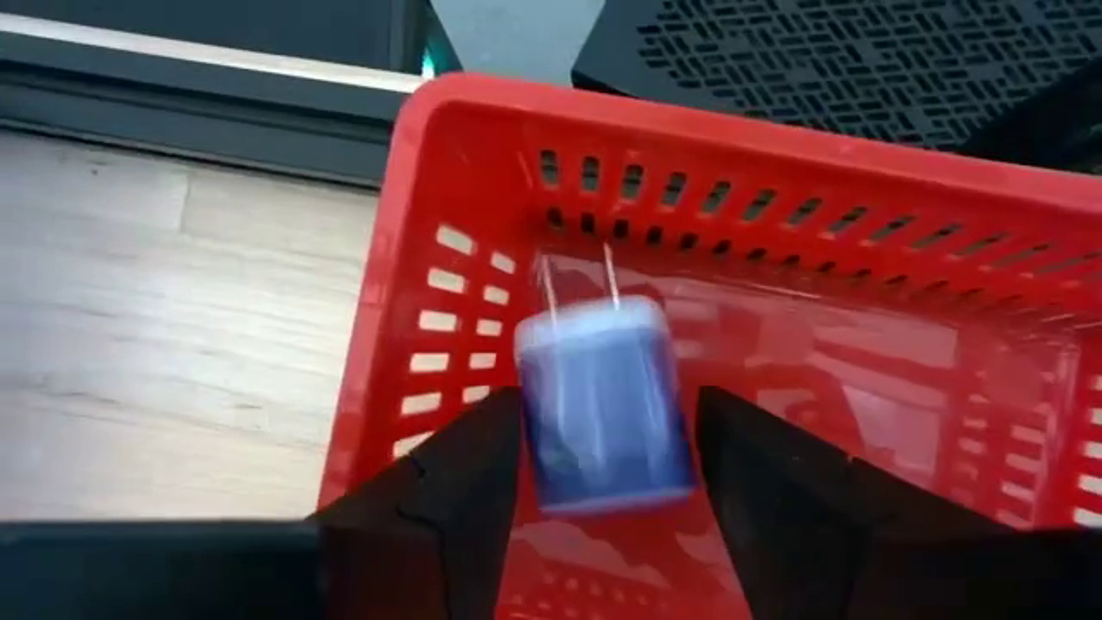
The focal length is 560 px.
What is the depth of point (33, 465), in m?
0.140
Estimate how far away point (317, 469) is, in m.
0.136
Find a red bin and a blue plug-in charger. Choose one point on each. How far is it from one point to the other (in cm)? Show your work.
Red bin: at (965, 257), depth ≈ 9.6 cm
Blue plug-in charger: at (605, 403), depth ≈ 9.7 cm
Offset across the image ≈ 6.8 cm
Depth offset = 9.7 - 9.6 = 0.1 cm
Distance = √(offset across the image² + depth offset²) = √(6.8² + 0.1²) = 6.8 cm
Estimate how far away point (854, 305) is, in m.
0.124
